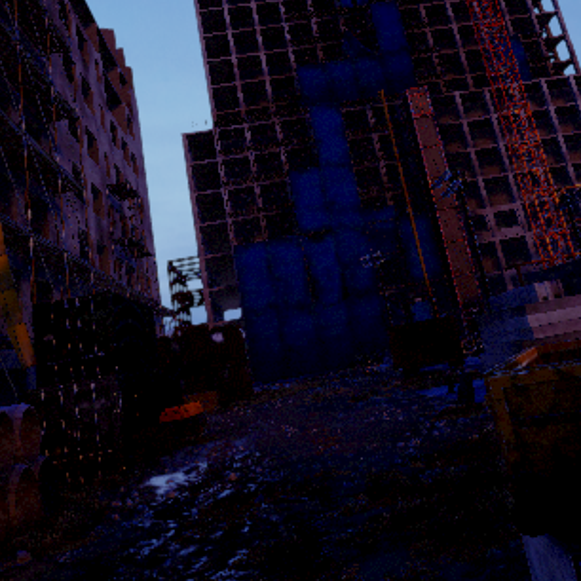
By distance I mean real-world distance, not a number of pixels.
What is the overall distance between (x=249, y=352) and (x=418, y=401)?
49695 millimetres

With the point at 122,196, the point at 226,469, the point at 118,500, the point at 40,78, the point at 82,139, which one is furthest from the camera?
the point at 122,196

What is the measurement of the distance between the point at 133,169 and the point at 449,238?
3693cm

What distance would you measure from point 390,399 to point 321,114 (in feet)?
185

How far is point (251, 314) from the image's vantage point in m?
71.0

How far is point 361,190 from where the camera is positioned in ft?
240

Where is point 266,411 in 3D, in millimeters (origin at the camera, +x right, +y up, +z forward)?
(-1119, -5442, 30340)

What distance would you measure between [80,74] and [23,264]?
20.5 meters

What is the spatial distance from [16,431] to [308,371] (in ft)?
194

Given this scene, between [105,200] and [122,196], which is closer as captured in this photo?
[105,200]

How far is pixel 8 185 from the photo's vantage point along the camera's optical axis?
2624 centimetres

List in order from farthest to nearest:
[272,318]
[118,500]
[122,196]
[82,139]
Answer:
[272,318], [122,196], [82,139], [118,500]

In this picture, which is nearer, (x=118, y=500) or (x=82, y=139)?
(x=118, y=500)

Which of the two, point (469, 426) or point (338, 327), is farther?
point (338, 327)

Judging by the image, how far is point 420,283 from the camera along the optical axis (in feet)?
256

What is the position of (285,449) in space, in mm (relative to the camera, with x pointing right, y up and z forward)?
(-113, -3861, 16370)

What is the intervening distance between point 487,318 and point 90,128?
3227 cm

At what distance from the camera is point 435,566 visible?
6.85m

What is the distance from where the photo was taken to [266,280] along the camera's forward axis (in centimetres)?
7147

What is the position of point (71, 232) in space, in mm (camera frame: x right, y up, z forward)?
(-12197, 3440, 33839)

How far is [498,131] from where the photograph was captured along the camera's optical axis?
76302 millimetres

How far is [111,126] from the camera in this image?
2027 inches

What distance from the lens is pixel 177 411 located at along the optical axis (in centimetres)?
2179
